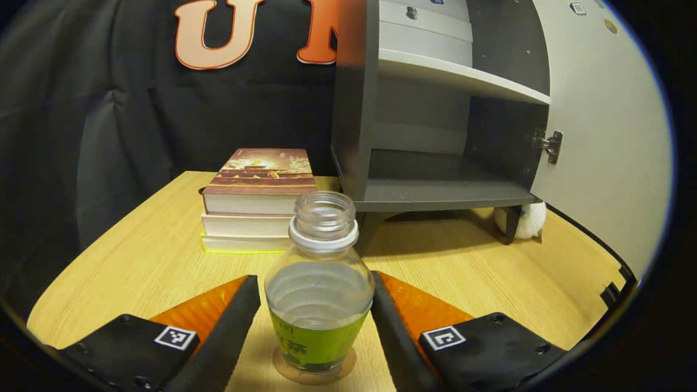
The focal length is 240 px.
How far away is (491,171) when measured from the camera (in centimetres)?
48.5

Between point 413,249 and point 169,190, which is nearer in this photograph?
point 413,249

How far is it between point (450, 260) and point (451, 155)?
31.7cm

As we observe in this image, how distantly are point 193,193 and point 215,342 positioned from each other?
0.558 m

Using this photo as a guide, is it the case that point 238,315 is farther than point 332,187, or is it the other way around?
point 332,187

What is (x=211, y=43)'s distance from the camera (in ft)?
1.634

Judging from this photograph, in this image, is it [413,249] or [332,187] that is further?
[332,187]

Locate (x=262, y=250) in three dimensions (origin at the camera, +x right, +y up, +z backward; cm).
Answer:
(-13.9, -10.6, -37.0)

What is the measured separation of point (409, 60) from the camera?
0.233 metres

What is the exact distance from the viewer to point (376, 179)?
0.375 meters

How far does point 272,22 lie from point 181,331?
0.789 m

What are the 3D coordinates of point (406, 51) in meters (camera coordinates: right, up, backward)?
(0.158, 0.387, -0.471)

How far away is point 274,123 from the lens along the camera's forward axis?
65.0cm

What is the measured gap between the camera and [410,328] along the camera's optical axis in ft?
0.296

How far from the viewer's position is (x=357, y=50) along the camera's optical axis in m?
0.269

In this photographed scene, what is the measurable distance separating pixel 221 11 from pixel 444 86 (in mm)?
713

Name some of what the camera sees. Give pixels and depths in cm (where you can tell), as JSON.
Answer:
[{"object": "table", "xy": [135, 264], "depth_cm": 26.0}, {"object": "clear uncapped bottle", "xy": [318, 302]}, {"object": "round brown coaster", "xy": [287, 372]}, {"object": "grey cabinet", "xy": [434, 186], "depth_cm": 37.6}]

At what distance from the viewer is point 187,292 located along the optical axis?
0.835 ft
